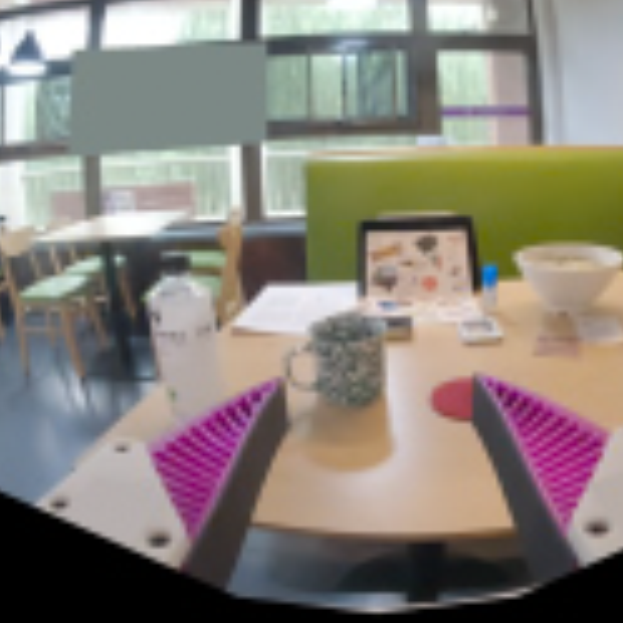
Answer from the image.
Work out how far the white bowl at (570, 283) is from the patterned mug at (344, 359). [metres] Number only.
0.420
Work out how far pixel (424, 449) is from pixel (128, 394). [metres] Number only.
2.073
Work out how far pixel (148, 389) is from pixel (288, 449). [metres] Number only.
2.000
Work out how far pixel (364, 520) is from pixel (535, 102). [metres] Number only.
3.540
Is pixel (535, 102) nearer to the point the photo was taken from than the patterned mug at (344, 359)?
no
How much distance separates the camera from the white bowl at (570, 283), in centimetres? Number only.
62.9
